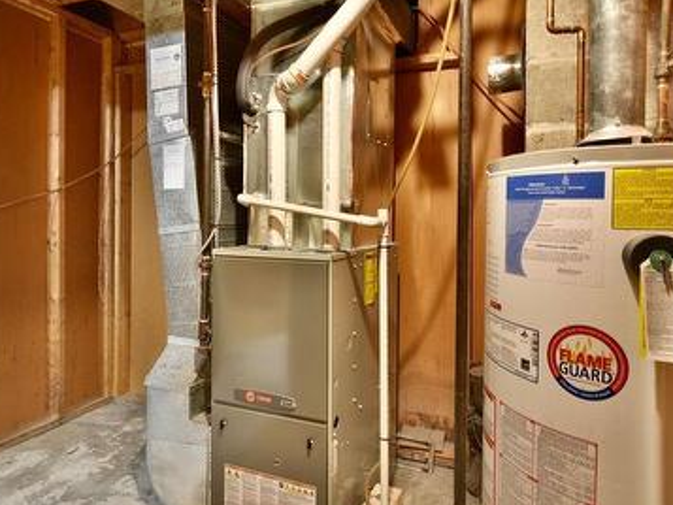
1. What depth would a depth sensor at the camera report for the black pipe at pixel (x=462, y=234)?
1.33 metres
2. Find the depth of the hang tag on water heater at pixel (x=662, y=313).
0.90 metres
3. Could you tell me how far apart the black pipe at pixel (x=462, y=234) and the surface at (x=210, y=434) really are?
1.03 metres
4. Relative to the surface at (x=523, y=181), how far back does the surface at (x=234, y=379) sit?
0.46 metres
